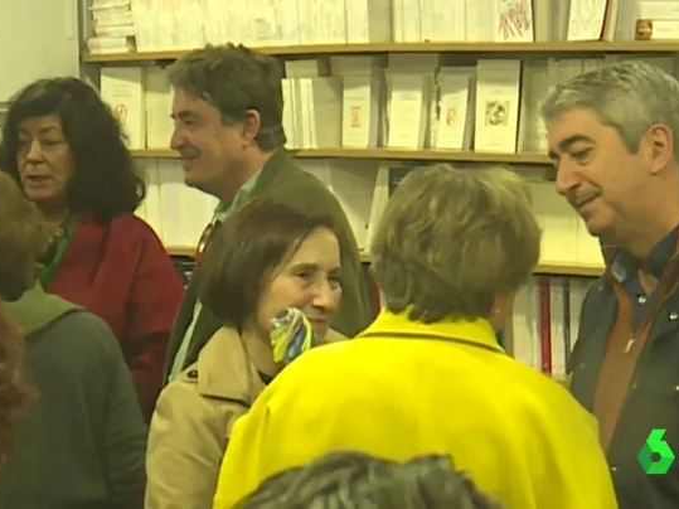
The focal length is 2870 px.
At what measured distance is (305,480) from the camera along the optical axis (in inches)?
83.3

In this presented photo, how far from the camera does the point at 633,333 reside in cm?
489

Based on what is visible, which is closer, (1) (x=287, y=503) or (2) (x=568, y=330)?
(1) (x=287, y=503)

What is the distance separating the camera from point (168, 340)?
672 cm

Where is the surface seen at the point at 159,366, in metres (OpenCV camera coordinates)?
(-0.42, 0.26, 6.72)

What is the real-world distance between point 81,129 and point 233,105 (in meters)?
0.54

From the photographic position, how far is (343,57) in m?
9.67

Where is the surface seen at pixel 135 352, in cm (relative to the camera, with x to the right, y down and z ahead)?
(-48, 23, 680)

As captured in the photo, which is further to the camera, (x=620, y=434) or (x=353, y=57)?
(x=353, y=57)

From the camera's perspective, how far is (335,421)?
13.0 feet

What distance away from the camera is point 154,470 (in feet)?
15.1

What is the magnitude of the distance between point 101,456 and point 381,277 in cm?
122

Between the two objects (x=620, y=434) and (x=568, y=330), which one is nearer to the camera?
(x=620, y=434)

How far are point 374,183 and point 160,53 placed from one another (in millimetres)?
1113

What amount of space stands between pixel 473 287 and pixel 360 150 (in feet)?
17.4

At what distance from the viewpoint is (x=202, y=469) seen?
455cm

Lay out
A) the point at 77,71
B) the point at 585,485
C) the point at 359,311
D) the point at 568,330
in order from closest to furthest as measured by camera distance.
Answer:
the point at 585,485
the point at 359,311
the point at 568,330
the point at 77,71

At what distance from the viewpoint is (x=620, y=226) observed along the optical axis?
4.84 m

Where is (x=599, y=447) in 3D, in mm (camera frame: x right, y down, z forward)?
(367, 274, 4070)

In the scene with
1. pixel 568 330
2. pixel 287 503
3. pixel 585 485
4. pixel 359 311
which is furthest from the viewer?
pixel 568 330

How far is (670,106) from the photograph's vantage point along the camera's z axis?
488 cm

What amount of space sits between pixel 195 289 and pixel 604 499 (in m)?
2.09

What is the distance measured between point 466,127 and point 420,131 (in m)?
0.20
